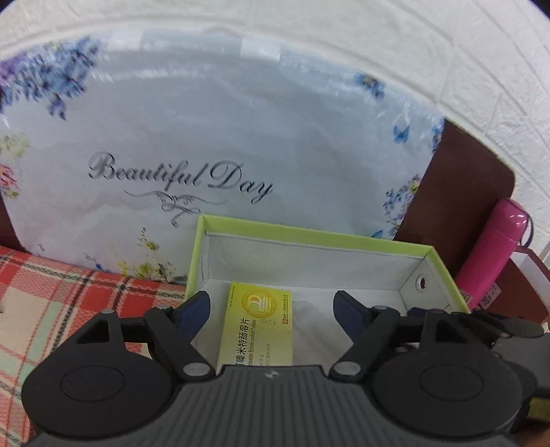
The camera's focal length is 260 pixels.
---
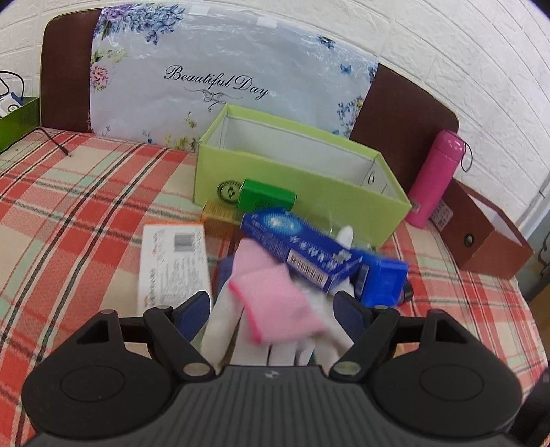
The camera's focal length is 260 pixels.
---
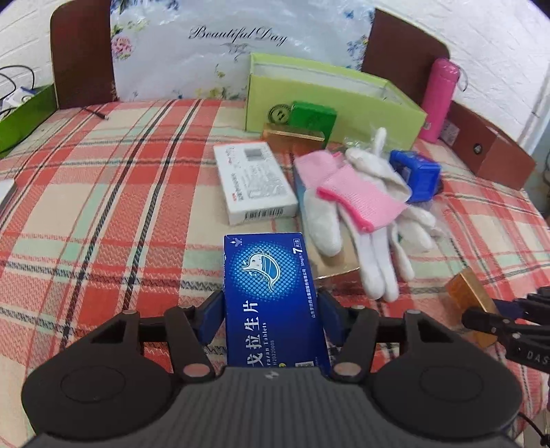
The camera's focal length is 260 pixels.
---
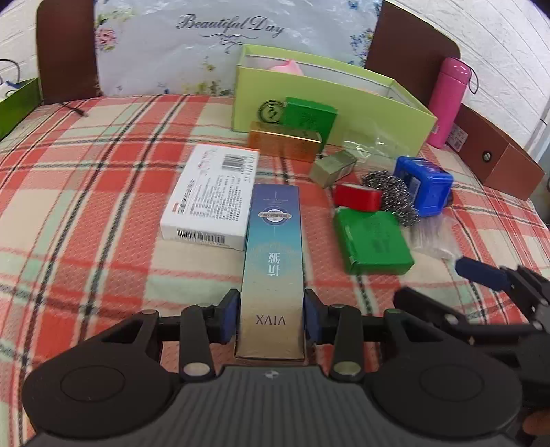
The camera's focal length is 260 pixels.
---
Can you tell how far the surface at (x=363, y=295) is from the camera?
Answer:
Roughly 188 millimetres.
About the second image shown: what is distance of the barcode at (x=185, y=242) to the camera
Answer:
Roughly 247 millimetres.
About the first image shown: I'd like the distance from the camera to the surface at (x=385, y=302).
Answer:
Roughly 309 millimetres.
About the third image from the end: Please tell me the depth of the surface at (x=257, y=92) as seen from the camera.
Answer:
Roughly 360 millimetres.
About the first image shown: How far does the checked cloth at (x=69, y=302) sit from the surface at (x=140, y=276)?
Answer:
Roughly 96 millimetres.
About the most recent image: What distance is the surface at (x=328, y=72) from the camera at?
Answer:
Roughly 371 millimetres.
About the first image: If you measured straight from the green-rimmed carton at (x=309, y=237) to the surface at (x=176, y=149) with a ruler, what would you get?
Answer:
Roughly 148 millimetres.
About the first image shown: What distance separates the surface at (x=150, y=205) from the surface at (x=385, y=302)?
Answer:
Roughly 305 millimetres.
